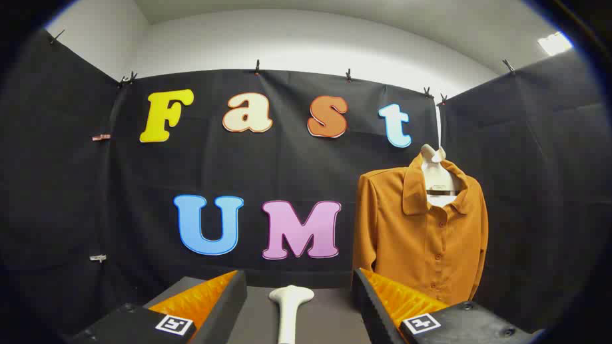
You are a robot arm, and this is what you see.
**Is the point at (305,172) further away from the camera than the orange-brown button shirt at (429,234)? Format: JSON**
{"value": true}

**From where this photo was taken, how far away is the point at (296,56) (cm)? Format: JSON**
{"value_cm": 110.1}

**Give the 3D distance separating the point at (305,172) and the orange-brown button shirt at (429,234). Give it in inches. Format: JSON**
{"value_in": 25.7}

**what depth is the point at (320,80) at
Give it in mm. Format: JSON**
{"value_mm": 1088}

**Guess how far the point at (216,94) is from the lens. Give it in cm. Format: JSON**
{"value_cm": 95.1}

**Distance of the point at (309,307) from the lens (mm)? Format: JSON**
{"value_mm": 452}

